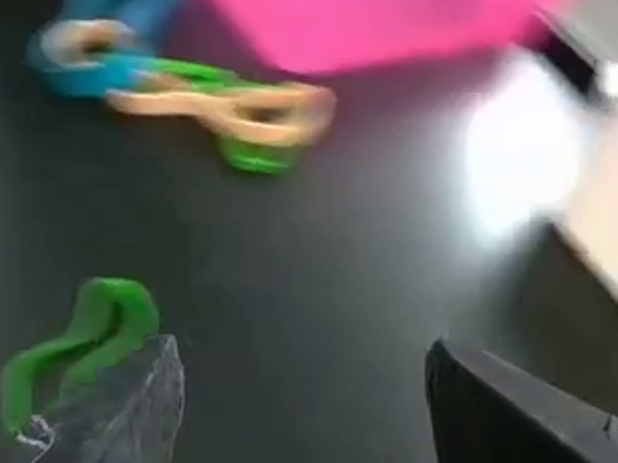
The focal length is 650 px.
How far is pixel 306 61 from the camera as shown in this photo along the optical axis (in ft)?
1.35

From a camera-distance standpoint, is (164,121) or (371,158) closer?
(164,121)

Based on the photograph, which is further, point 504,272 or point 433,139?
point 433,139

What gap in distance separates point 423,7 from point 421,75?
48 millimetres

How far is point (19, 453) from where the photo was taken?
0.207 feet

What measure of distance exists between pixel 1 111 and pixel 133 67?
0.238 feet

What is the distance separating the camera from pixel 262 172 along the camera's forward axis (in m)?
0.35

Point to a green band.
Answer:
(79,353)

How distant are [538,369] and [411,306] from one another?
6.4cm

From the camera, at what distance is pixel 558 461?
0.07m

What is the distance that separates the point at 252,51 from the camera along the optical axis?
1.388ft

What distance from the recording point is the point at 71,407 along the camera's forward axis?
0.07m

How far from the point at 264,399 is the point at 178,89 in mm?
182

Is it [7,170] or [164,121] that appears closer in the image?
[7,170]

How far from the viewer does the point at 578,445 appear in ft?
0.23

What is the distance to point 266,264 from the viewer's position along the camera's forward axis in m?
0.31

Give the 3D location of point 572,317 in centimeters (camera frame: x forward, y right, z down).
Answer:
(34.1, 13.2, 4.3)

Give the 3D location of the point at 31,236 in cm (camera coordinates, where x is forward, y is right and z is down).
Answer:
(28.2, -12.4, 0.2)
